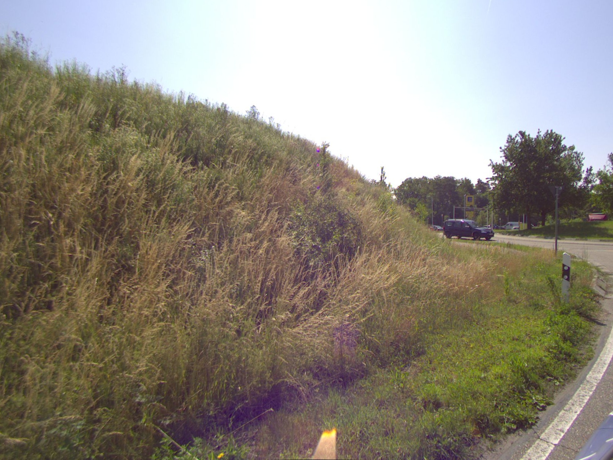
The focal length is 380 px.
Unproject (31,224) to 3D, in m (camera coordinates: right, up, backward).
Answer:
(-3.53, 0.07, -4.99)

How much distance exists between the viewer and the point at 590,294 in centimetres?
709

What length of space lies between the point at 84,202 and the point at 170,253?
1.50 metres

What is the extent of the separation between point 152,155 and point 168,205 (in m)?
1.43

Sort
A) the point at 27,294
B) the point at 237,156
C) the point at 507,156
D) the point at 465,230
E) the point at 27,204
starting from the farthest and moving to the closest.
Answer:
1. the point at 507,156
2. the point at 465,230
3. the point at 237,156
4. the point at 27,204
5. the point at 27,294

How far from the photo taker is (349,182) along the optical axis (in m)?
14.0

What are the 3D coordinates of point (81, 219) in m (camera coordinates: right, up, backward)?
(-2.95, 0.13, -5.07)

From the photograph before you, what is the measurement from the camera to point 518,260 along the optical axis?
11.8 m

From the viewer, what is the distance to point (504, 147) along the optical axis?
37373 mm

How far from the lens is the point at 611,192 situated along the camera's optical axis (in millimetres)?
42628

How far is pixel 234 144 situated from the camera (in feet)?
31.2

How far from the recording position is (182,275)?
4.45 m

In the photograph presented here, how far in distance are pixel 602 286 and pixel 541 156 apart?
33325mm

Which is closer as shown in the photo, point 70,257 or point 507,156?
point 70,257

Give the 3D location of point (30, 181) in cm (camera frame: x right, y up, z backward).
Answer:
(-363, 62, -508)

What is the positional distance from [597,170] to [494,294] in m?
46.9

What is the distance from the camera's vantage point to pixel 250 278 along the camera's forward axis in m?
5.34

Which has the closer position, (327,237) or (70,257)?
(70,257)

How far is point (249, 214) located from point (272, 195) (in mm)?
1763

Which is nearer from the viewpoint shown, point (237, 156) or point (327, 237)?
point (327, 237)

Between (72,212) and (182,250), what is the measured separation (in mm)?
1473

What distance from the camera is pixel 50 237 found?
4585mm

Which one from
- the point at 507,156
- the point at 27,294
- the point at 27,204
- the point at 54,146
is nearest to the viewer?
the point at 27,294
